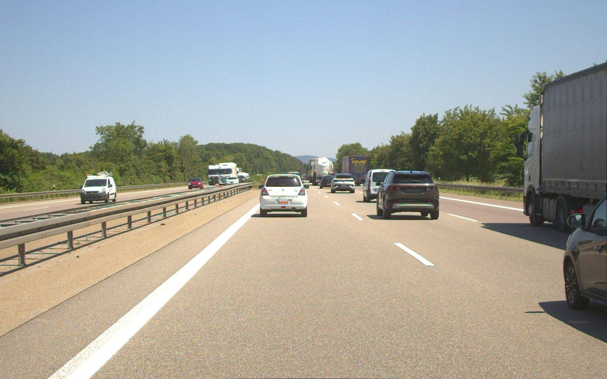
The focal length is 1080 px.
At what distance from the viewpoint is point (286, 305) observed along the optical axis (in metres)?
12.6

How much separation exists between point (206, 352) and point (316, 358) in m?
0.95

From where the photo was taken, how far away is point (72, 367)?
27.9ft

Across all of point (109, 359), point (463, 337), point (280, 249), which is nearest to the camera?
point (109, 359)

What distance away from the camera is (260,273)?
16.6 m

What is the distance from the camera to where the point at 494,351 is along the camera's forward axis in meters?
9.39

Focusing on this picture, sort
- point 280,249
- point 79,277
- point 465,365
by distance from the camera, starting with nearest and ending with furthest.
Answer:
point 465,365
point 79,277
point 280,249

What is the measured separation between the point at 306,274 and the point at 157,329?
19.6 feet

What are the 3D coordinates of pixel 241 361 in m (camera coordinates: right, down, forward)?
(-0.50, 1.44, 8.91)

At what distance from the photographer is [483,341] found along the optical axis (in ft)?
32.5

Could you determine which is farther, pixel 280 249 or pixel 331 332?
pixel 280 249

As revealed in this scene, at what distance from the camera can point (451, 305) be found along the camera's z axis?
1264 centimetres

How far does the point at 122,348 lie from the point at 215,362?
1.13 metres

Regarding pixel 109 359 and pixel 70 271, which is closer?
pixel 109 359

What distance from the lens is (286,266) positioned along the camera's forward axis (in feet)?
57.8

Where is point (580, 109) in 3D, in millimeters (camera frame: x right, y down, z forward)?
(7136, -1933, 27713)

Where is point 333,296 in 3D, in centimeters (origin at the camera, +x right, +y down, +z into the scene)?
(40, 137, 1347)

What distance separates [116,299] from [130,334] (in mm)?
2593

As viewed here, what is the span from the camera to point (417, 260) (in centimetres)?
1900

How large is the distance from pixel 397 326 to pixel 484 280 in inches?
202

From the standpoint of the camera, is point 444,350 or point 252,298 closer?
point 444,350

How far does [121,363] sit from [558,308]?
5.83m

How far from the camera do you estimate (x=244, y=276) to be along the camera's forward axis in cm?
1605
